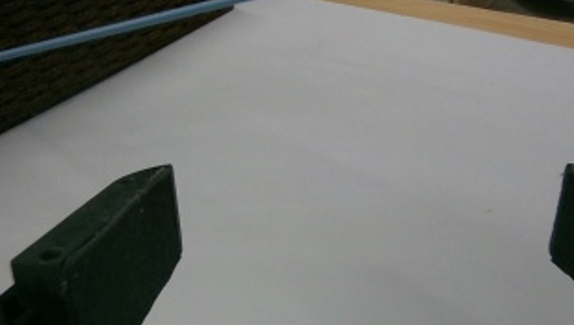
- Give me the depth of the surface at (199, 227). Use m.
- 0.273 m
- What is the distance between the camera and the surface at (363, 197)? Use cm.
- 26.4 cm
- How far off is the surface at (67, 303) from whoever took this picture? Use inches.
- 2.5 in
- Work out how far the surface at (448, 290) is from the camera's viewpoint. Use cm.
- 20.6 cm
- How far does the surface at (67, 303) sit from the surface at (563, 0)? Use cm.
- 203.8 cm
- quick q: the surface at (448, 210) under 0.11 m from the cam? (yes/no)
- No
